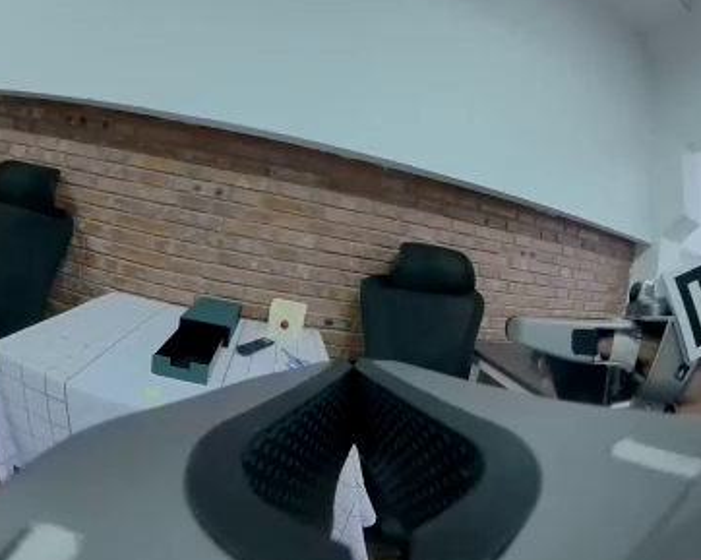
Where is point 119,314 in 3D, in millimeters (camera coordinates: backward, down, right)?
(-791, 140, -717)

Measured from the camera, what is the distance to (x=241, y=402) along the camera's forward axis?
3.22 inches

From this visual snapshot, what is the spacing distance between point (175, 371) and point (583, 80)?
2.137 metres

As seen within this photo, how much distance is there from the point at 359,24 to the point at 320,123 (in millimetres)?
447

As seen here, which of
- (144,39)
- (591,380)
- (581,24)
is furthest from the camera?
(581,24)

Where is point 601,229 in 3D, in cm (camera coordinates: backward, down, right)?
(-135.5, -21.8, 142.7)

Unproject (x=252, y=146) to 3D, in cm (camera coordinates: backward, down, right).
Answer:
(-96.9, -48.3, -36.6)

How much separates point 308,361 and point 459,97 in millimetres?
1101

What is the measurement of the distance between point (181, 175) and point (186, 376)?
2.381 ft

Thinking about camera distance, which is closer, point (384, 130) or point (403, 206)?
point (384, 130)

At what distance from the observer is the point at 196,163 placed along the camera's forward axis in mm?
938

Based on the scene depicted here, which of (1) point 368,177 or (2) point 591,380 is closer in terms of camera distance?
(2) point 591,380

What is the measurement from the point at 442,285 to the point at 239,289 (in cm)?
75.6

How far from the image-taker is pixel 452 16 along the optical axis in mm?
891

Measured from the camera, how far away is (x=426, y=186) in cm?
114.2

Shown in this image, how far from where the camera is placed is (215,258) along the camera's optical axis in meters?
1.018

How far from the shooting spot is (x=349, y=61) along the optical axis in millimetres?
851

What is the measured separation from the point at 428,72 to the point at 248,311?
1.148 meters

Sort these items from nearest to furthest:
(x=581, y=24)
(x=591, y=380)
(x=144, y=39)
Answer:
(x=591, y=380) → (x=144, y=39) → (x=581, y=24)

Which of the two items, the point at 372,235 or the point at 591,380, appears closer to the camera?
the point at 591,380

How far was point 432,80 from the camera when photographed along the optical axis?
92.9 centimetres

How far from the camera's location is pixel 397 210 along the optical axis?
3.717ft

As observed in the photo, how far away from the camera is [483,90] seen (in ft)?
3.216
